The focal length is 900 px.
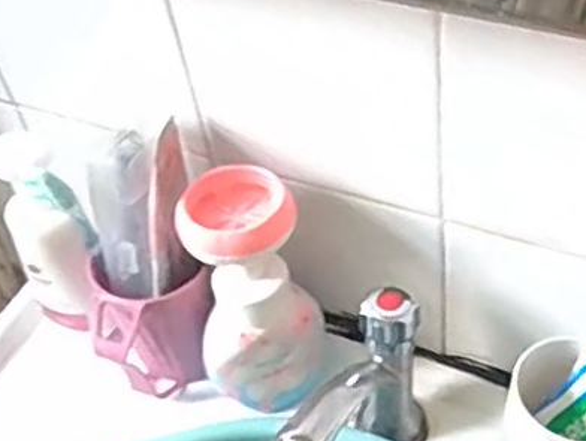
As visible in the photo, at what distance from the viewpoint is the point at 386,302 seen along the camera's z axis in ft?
1.677

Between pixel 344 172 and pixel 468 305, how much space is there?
0.117m

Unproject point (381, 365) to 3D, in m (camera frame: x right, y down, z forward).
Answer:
(0.053, 0.086, 0.530)

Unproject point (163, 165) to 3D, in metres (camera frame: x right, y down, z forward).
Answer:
(-0.075, -0.032, 0.543)

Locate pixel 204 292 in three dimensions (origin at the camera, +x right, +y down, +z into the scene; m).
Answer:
(-0.055, 0.045, 0.571)

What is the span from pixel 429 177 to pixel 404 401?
0.155 meters

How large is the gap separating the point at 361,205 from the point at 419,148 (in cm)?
6.6

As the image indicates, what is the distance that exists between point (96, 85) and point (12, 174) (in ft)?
0.466

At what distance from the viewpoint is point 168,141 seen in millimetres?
541

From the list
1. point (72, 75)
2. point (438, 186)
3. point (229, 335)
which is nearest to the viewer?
point (438, 186)

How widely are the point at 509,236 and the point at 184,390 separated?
0.262 m

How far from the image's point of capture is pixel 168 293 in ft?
1.861

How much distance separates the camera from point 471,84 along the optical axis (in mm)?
441

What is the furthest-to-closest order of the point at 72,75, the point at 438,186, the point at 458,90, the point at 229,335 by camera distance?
the point at 72,75, the point at 229,335, the point at 438,186, the point at 458,90

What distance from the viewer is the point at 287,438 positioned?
0.460 m

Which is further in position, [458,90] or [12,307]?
[12,307]

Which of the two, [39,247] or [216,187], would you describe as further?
[39,247]

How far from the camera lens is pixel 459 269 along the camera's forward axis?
54.0cm

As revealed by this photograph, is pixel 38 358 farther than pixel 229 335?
Yes

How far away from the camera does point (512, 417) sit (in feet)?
1.614

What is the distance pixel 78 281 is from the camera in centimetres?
61.4

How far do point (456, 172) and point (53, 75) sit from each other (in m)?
0.314

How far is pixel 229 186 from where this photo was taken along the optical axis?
539mm
